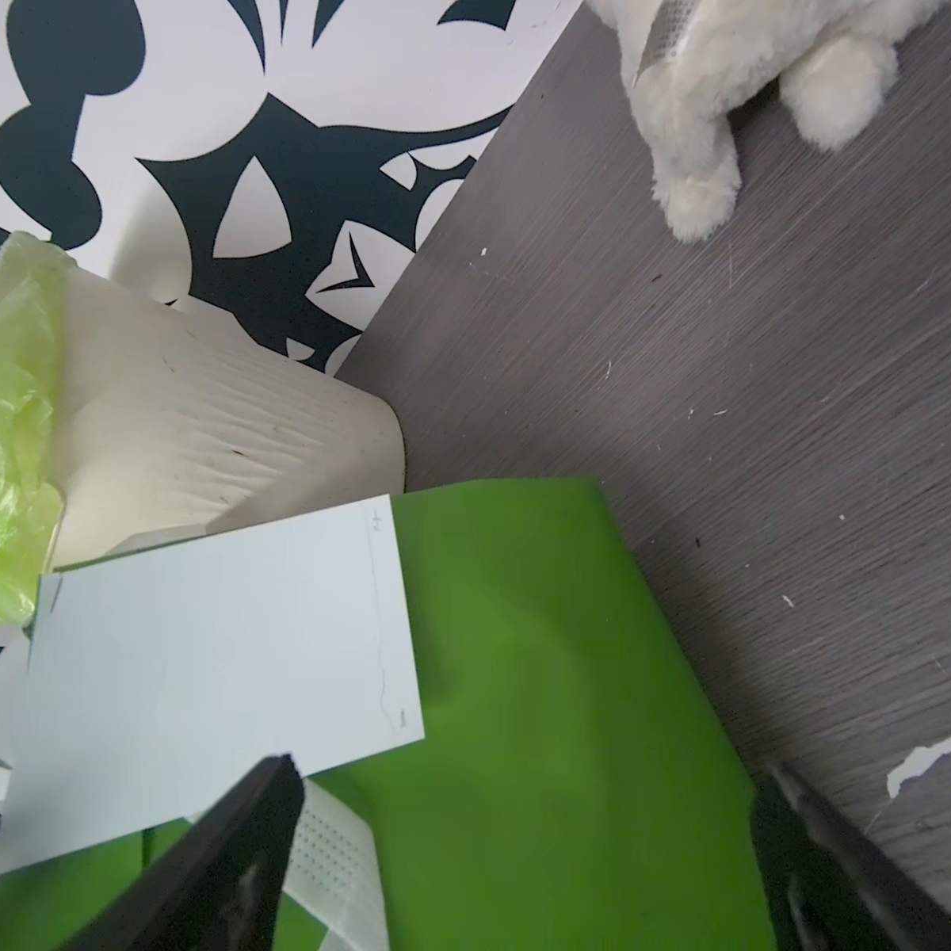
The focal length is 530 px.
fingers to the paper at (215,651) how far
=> around 13.8 centimeters
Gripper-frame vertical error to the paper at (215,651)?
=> down 4.0 centimeters
